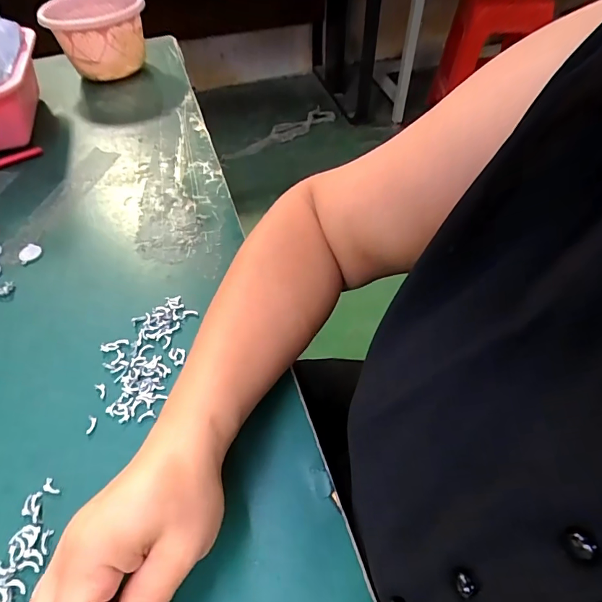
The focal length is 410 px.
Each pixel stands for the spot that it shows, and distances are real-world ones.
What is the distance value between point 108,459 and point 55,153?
16.78 inches

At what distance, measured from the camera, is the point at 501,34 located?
1968mm

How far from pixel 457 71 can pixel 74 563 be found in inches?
90.86

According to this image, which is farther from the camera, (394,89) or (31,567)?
(394,89)

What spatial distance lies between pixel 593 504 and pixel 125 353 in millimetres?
303

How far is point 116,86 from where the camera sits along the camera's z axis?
2.051ft

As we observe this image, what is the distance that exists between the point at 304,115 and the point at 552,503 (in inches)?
85.98

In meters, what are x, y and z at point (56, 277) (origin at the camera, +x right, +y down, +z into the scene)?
(-0.234, -0.022, 0.386)

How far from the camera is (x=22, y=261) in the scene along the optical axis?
0.395 metres

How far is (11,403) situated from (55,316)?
88mm

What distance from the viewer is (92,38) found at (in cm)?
57.0

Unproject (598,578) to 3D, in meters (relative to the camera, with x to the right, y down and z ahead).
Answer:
(0.098, 0.092, 0.135)

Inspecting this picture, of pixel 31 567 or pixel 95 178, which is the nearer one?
pixel 31 567

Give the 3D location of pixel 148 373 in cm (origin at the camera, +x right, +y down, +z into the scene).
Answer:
(-11.7, 5.6, 30.8)

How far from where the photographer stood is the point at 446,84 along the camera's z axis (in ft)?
6.581

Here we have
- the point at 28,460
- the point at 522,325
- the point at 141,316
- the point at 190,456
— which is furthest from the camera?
the point at 141,316

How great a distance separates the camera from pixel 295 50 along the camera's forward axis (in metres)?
2.380

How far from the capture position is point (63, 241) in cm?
41.5

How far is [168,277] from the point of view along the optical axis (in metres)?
0.378

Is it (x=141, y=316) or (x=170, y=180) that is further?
(x=170, y=180)

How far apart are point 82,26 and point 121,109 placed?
0.107 meters

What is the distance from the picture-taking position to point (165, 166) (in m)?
0.489

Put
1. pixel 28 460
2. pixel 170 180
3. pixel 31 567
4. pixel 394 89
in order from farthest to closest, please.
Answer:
pixel 394 89
pixel 170 180
pixel 28 460
pixel 31 567
